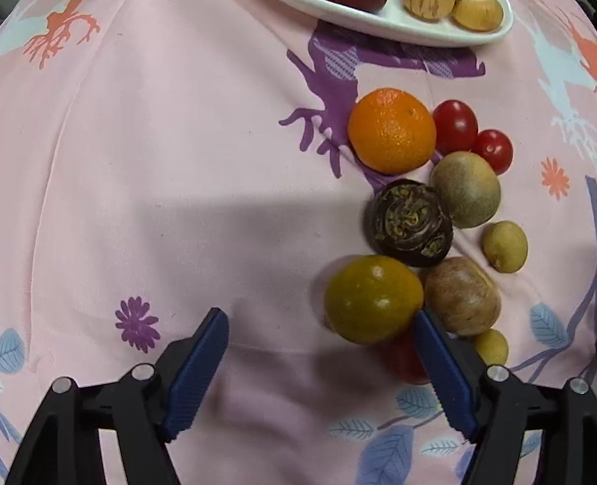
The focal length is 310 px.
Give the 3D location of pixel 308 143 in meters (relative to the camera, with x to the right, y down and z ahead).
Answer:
(0.005, -0.053, 0.159)

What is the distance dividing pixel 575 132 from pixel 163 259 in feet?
1.106

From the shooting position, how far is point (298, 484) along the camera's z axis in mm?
122

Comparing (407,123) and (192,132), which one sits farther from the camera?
(192,132)

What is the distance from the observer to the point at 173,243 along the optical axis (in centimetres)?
14.4

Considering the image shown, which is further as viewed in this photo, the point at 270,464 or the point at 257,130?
the point at 257,130

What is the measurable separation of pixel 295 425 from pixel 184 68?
0.212m

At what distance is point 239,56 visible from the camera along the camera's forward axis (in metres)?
0.164

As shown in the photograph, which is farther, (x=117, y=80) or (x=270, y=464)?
(x=117, y=80)

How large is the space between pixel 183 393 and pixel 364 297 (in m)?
0.075

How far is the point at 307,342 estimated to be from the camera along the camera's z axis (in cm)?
14.0

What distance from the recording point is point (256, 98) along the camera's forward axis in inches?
6.36

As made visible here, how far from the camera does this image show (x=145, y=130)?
153mm

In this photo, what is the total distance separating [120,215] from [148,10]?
0.174 metres

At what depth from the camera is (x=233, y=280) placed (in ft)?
0.468

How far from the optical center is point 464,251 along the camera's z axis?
0.493ft

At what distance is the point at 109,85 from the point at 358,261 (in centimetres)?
19.2

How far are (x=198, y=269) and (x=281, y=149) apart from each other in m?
0.075

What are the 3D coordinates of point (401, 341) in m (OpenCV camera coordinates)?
(0.045, 0.044, 0.125)

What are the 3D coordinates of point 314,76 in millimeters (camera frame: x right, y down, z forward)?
(8, -99, 164)

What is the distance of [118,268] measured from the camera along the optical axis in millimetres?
138
